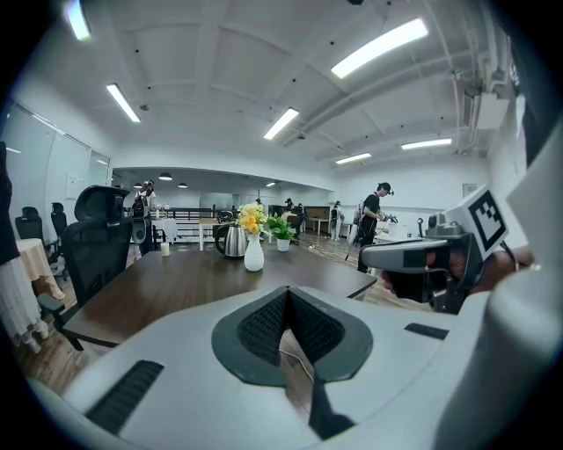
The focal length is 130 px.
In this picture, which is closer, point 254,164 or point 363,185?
point 254,164

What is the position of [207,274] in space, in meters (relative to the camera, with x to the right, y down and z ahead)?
(-0.363, 0.238, 0.554)

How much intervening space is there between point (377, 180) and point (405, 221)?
1710mm

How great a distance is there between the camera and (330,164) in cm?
532.7

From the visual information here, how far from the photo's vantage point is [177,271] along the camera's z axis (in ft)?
1.735

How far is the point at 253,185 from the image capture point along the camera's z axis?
5.477 m

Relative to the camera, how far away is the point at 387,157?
11.133 ft

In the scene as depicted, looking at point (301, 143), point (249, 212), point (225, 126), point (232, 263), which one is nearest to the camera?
point (249, 212)

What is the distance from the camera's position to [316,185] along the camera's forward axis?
506.7cm

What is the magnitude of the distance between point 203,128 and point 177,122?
0.790 meters

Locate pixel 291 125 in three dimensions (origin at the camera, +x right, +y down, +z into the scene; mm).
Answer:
(199, -2772, 3221)

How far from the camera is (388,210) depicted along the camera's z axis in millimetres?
3895

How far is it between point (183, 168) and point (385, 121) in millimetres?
5241

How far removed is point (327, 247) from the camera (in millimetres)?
3963

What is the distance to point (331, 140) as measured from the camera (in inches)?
141.97

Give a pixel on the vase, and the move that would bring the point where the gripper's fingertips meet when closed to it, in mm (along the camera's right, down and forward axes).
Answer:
(254, 252), offset (-153, 86, 524)

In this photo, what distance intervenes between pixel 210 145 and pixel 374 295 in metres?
4.863
